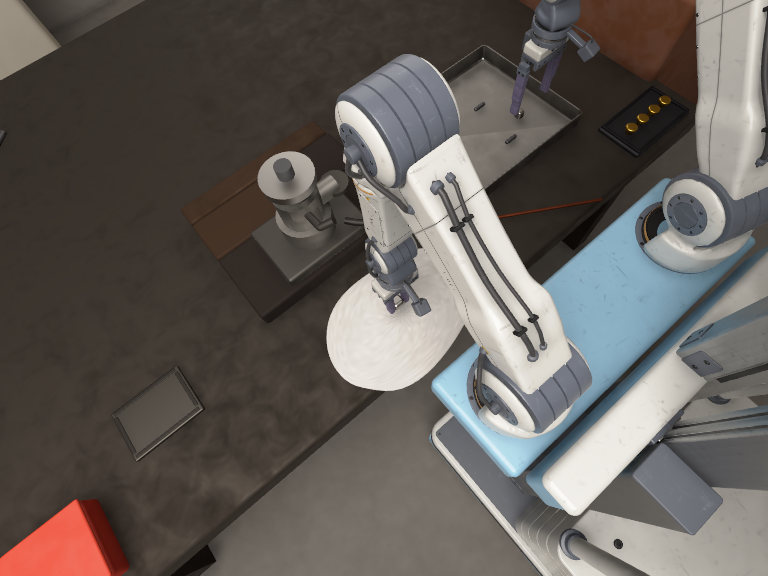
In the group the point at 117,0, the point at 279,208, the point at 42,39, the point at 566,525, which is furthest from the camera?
the point at 117,0

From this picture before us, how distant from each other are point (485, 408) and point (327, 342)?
43.9 centimetres

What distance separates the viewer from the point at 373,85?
352mm

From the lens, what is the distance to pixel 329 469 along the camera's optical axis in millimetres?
1485

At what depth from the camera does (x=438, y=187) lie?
0.371 meters

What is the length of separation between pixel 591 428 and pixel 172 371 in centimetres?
80.0

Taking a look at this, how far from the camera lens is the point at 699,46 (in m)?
0.507

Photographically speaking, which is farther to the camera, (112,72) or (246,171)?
(112,72)

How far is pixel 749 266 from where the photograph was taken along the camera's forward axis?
2.049 feet

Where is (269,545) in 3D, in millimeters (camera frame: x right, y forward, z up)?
(-372, 1410, -838)

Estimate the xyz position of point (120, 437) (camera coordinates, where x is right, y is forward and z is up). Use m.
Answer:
(-0.537, 0.884, -0.305)

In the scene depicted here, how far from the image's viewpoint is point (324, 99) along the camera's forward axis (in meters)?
1.196

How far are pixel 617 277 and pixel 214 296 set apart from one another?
815mm

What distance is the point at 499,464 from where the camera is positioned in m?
0.593

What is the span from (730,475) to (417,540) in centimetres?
115.5

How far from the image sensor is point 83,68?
131.7 cm

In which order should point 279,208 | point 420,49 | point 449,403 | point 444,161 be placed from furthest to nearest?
point 420,49, point 279,208, point 449,403, point 444,161

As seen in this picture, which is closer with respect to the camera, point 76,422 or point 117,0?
point 76,422

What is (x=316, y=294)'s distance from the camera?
97.4 centimetres

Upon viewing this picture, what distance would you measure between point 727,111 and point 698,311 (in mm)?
281

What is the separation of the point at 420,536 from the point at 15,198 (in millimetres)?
1520

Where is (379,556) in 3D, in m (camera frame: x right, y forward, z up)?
(-0.014, 1.376, -0.852)

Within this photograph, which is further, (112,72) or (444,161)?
(112,72)
